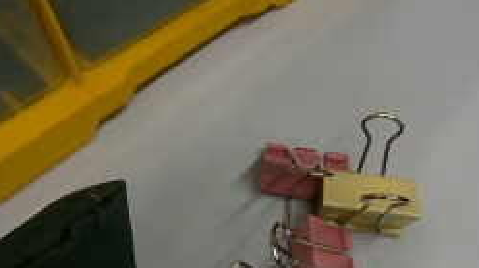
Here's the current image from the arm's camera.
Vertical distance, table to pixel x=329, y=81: 0 millimeters
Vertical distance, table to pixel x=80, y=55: 35 millimeters
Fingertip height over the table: 78 millimeters
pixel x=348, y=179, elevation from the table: 25 millimeters
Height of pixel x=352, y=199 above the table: 26 millimeters
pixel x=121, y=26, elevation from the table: 37 millimeters
